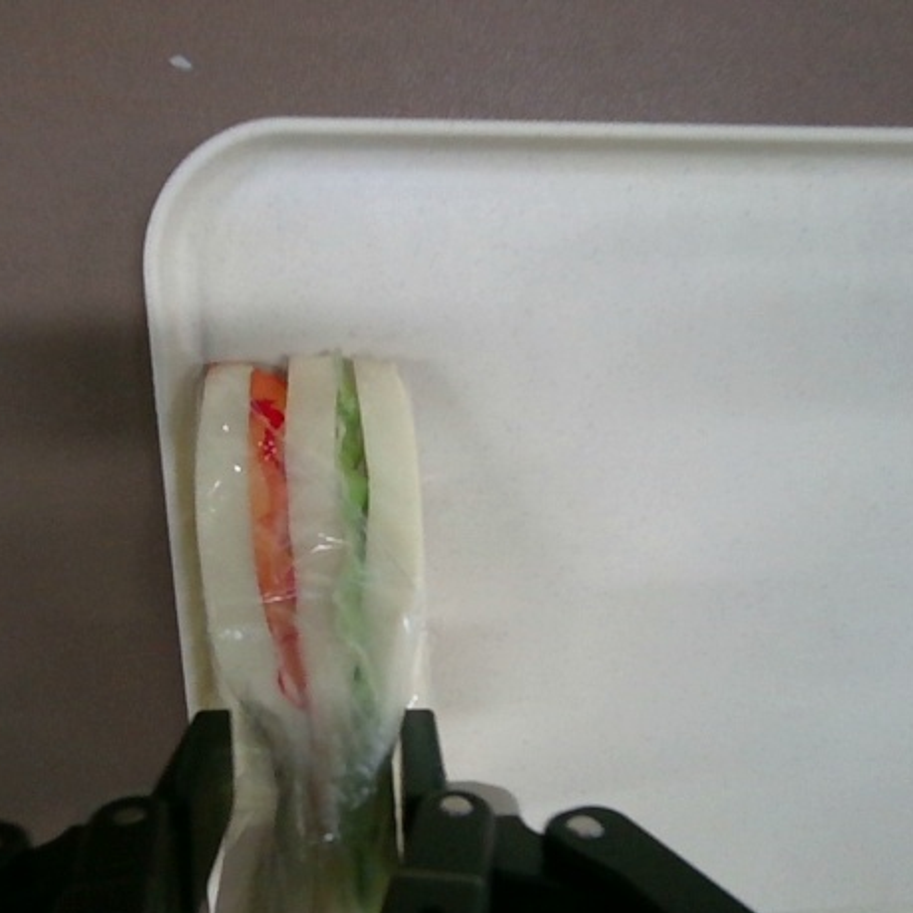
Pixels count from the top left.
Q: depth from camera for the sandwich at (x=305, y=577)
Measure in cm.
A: 15.5 cm
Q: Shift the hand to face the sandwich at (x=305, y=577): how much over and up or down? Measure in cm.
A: Left by 1.1 cm and up by 3.5 cm
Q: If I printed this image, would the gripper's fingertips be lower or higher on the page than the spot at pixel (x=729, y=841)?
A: Higher
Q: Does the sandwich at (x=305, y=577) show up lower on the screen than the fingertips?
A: No
